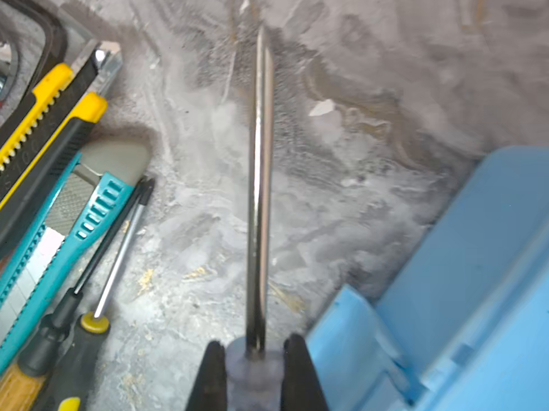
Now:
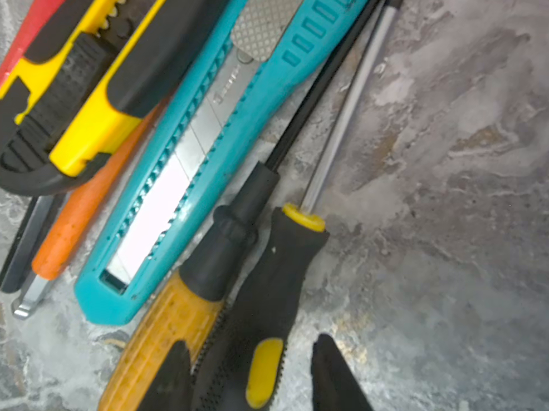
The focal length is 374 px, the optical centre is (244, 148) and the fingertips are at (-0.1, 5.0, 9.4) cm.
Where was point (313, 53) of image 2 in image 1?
[94, 232]
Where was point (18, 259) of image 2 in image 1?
out of view
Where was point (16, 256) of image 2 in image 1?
out of view
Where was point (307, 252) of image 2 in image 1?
[91, 346]
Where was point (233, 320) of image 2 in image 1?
[48, 388]
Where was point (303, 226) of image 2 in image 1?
[89, 331]
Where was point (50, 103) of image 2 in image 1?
out of view
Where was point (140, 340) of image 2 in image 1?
out of view
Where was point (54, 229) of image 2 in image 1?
out of view
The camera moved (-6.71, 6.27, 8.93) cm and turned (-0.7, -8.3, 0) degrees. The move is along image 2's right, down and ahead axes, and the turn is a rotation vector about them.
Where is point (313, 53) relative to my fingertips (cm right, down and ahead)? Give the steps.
Same point in image 1: (94, 232)
Lens distortion: small, but non-square pixels can throw off triangulation
Depth ≈ 10.7 cm
Right of the camera = (x − centre x) × depth / focal length = (313 − 244) × 10.7 / 374 = 2.0 cm
Down from the camera = (y − centre y) × depth / focal length = (53 − 148) × 10.7 / 374 = -2.7 cm
Offset = (right, down, depth) − fingertips = (2.0, -2.7, 10.7) − (-0.1, 5.0, 9.4) = (2.1, -7.7, 1.3) cm
Between the fingers? no
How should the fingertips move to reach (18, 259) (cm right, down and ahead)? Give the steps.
Same point in image 1: out of view, so can't triangulate
Depth ≈ 13.5 cm
Right of the camera ≈ -8.1 cm
Down from the camera ≈ 3.8 cm
Offset = (right, down, depth) − fingertips = (-8.1, 3.8, 13.5) − (-0.1, 5.0, 9.4) = (-8.0, -1.2, 4.1) cm
Between the fingers? no
